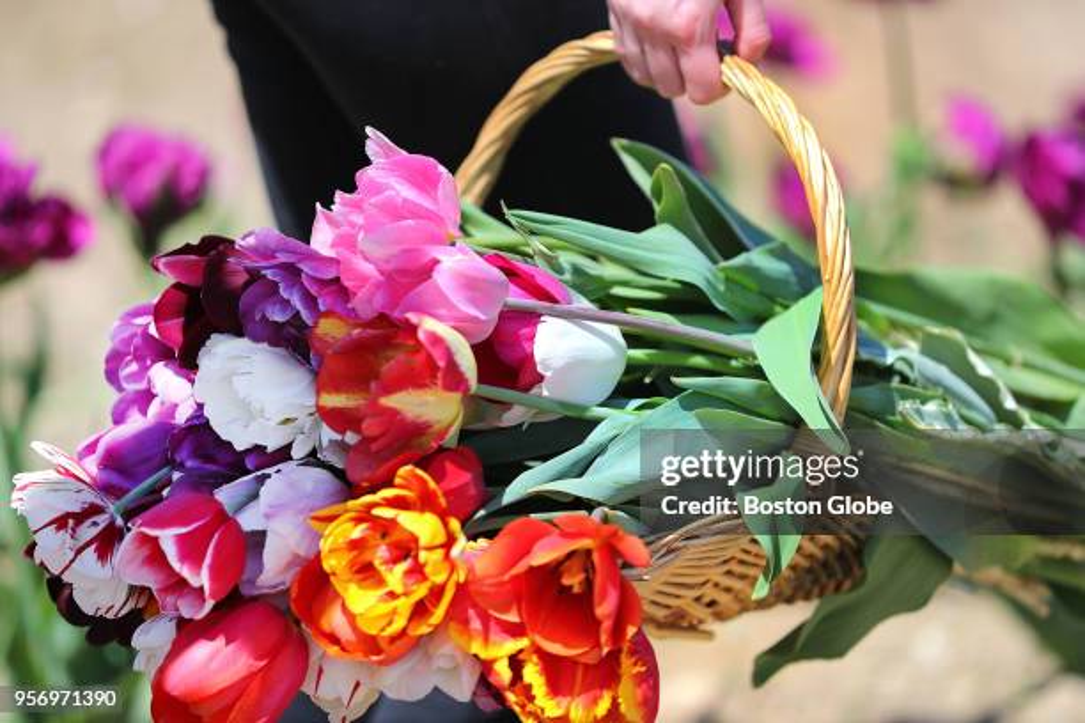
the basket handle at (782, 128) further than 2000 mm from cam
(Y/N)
N.

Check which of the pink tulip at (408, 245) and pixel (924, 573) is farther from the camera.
Pixel (924, 573).

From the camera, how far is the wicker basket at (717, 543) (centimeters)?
103.8 cm.

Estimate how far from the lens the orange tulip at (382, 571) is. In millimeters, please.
940 mm.

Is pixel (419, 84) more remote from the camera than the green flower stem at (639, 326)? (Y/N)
Y.

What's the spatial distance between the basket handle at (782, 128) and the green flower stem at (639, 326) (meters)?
0.135 m.

